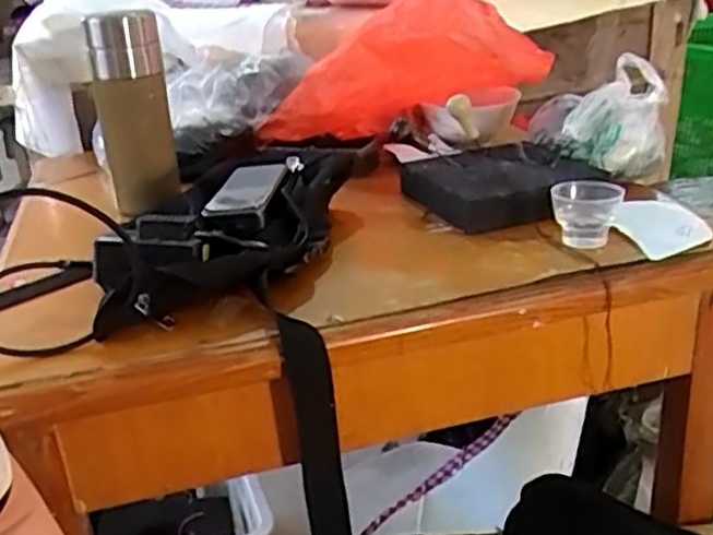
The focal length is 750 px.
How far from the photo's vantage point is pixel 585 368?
59.4cm

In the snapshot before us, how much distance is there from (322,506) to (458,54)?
1.603 feet

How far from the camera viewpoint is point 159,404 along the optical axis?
1.701ft

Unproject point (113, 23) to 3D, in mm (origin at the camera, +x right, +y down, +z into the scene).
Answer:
(-228, -229, 706)

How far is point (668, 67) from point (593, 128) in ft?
1.883

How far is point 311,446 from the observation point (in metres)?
0.542

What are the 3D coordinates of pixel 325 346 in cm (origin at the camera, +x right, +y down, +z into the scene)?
(-2.1, 5.4, 51.3)

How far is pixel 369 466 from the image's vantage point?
109.3 cm

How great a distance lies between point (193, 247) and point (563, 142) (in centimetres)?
36.1

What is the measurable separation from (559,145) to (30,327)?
19.38 inches

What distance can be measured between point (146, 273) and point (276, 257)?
9.3cm

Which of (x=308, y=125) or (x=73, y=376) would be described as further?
(x=308, y=125)

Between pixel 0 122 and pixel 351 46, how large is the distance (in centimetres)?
198.5

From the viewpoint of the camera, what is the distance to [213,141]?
881 millimetres

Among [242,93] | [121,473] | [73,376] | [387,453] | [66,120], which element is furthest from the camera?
[387,453]

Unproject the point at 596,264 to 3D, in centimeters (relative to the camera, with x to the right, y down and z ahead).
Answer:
(18.1, -0.2, 56.5)

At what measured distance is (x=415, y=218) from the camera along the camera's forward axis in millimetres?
705

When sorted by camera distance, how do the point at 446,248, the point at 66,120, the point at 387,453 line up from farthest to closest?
the point at 387,453, the point at 66,120, the point at 446,248

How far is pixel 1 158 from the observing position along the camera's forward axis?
8.022 feet

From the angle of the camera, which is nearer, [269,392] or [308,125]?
[269,392]

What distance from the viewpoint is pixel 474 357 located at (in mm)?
560

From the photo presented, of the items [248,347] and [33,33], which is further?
[33,33]

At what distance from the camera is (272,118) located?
0.913 metres
